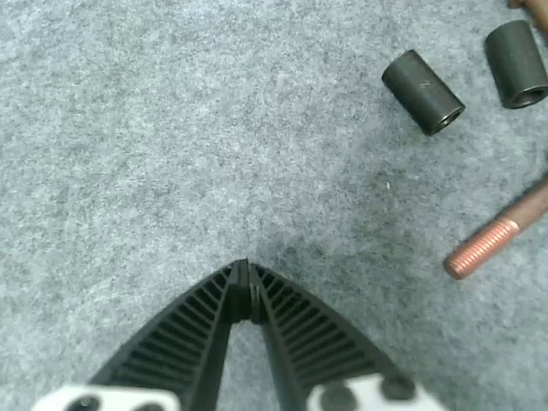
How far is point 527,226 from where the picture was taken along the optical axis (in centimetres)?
15.3

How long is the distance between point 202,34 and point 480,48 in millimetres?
133

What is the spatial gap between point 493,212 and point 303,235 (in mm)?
80

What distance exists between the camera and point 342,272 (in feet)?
0.511

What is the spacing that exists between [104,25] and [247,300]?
0.518 feet

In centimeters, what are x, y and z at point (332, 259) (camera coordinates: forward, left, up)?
(15.7, -2.4, -2.2)

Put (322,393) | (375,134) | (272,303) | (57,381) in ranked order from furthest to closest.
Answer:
1. (375,134)
2. (57,381)
3. (272,303)
4. (322,393)

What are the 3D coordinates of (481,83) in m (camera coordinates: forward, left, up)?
(0.179, -0.096, 0.056)

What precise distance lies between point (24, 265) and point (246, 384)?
0.102 metres

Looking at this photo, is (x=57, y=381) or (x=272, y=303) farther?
(x=57, y=381)

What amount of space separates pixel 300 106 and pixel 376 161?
0.042 meters

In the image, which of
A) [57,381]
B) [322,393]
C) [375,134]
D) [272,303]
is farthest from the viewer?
[375,134]

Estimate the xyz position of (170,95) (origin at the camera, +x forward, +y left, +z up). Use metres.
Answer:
(0.180, 0.047, 0.051)

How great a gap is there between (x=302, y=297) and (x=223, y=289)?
0.024 metres

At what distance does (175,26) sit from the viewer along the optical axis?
0.191 meters

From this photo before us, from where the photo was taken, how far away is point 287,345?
0.090 meters

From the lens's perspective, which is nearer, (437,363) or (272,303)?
(272,303)

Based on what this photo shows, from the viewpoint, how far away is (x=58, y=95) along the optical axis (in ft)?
0.593

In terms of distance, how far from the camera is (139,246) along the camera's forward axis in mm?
160

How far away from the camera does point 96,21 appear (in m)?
0.192

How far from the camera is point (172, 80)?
0.597 ft

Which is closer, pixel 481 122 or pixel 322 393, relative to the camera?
pixel 322 393

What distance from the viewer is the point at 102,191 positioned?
0.549 ft
